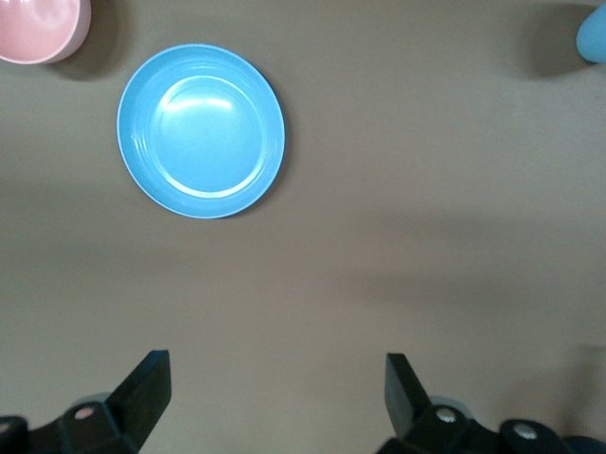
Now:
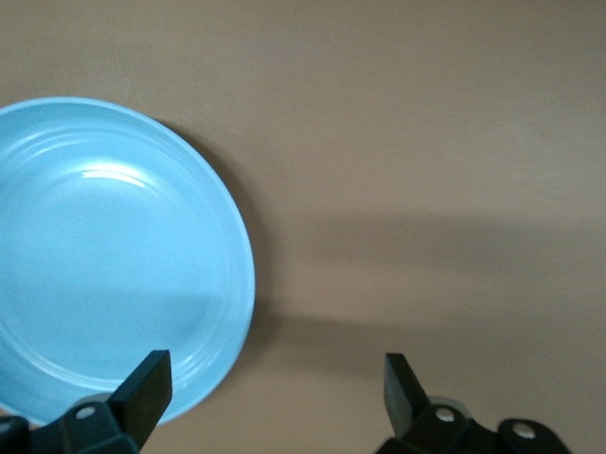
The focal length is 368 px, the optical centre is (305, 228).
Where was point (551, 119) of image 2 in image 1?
[433, 45]
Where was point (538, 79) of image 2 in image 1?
[425, 24]
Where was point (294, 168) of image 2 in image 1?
[302, 78]
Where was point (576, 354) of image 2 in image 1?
[453, 174]
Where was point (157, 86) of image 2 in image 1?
[231, 37]
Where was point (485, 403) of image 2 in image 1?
[406, 203]
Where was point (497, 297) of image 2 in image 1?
[410, 143]
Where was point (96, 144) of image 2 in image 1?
[202, 68]
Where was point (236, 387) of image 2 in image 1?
[275, 199]
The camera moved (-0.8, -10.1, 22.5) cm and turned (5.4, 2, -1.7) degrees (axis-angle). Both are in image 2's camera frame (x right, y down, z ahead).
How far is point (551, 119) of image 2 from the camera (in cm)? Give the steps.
Same point in image 1: (433, 45)
Lens distortion: small
With the camera's turn undone = (433, 45) rotated by (-5.4, -2, 1.7) degrees = (419, 92)
Parallax in x = 419 − 551 = -132 px
Pixels from centre = 419 − 305 = 114 px
Depth = (focal length × move right − pixels from centre × move ahead) ÷ parallax = (368 × (-0.8) − 114 × 22.5) ÷ (-132) = (-294.4 − 2565) ÷ (-132) = -2859.4 ÷ (-132) = 21.7 cm
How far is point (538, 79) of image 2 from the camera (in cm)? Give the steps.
Same point in image 1: (425, 24)
Lens distortion: small
With the camera's turn undone = (425, 24) rotated by (-5.4, -2, 1.7) degrees = (411, 72)
Parallax in x = 411 − 538 = -127 px
Pixels from centre = 411 − 305 = 106 px
Depth = (focal length × move right − pixels from centre × move ahead) ÷ parallax = (368 × (-0.8) − 106 × 22.5) ÷ (-127) = (-294.4 − 2385) ÷ (-127) = -2679.4 ÷ (-127) = 21.1 cm
